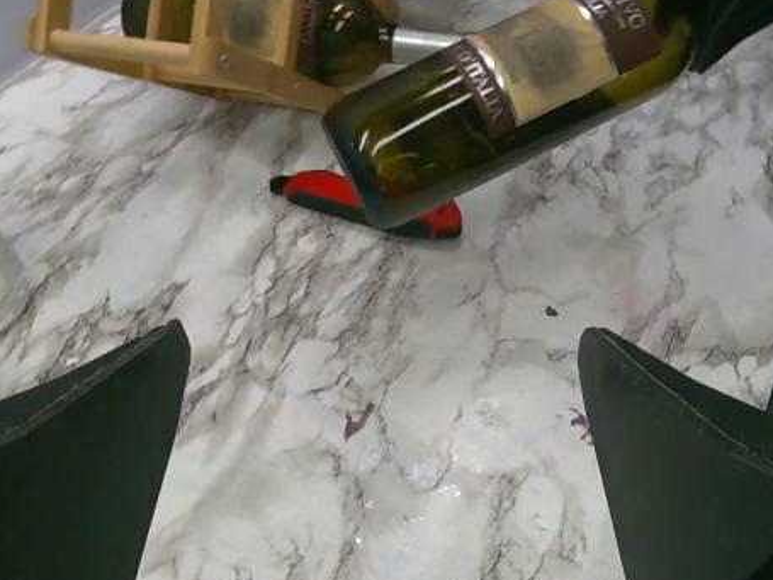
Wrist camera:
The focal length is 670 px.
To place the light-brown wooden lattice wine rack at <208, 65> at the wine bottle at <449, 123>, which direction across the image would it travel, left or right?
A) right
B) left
A

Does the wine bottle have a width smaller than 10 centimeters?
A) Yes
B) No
A

